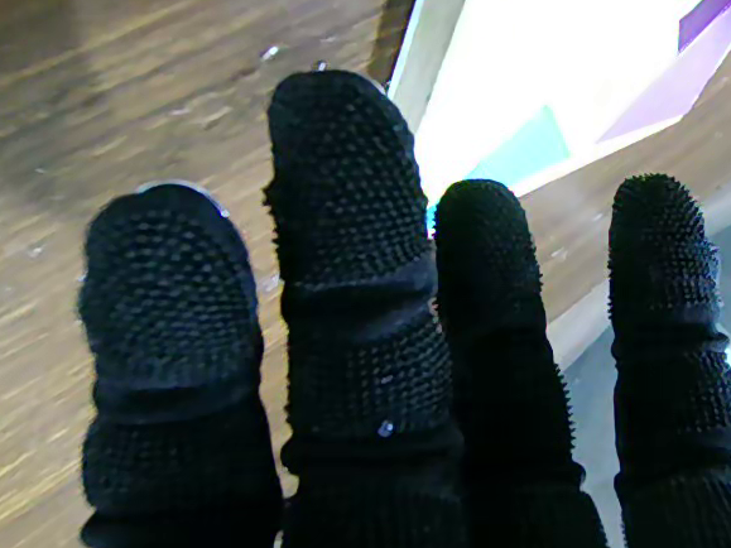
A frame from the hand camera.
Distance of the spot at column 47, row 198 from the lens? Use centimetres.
11.6 cm
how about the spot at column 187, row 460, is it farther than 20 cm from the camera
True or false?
False
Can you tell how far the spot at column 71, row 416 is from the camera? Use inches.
6.7 in
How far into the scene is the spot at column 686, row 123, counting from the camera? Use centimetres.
31.8 cm
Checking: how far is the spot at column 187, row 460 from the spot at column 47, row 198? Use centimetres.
5.6 cm
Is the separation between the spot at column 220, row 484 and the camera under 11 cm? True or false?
True
